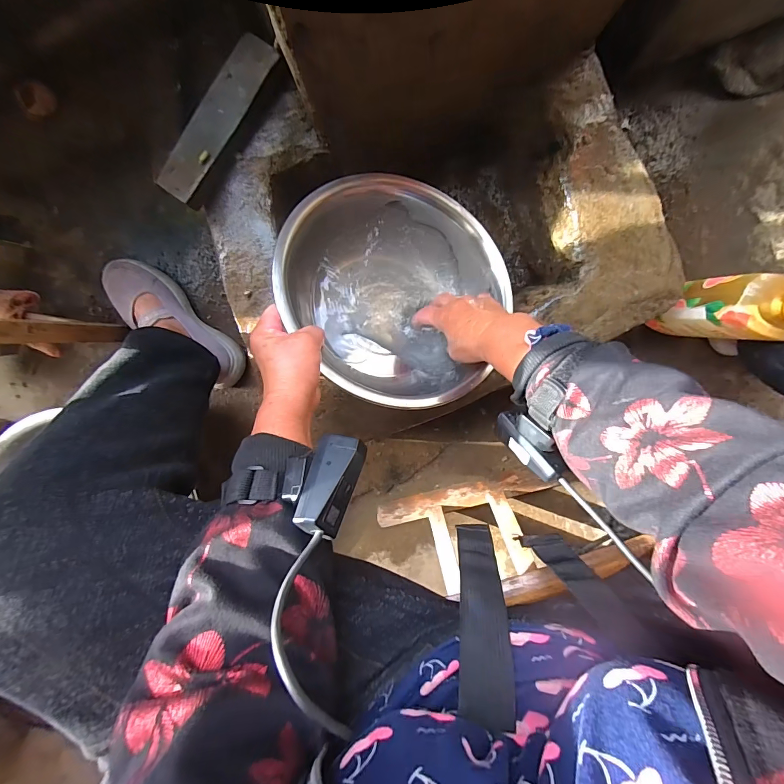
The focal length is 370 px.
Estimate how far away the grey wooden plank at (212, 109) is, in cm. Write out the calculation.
Edge pixels: (263, 42), (170, 195)
Physical size ≈ 20.8 cm
Apparent size = √((263 − 170)² + (195 − 42)²) = 179 px
Depth = focal length × physical size / apparent size = 370 × 20.8 / 179 = 43.0 cm
